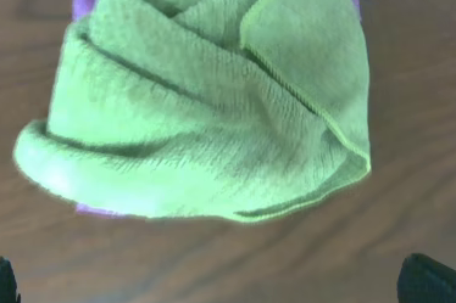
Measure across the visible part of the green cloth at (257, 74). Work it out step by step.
Physical size ≈ 18.2 cm
Edges: (57, 74), (367, 74)
Apparent size = 367 − 57 = 310 px
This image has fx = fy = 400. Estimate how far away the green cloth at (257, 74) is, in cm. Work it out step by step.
Depth = focal length × physical size / apparent size = 400 × 18.2 / 310 = 23.5 cm
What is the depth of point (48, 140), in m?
0.25
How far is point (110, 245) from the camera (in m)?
0.28
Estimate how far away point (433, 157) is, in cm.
28.9
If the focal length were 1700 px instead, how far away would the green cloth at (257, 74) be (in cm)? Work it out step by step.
Depth = focal length × physical size / apparent size = 1700 × 18.2 / 310 = 99.8 cm
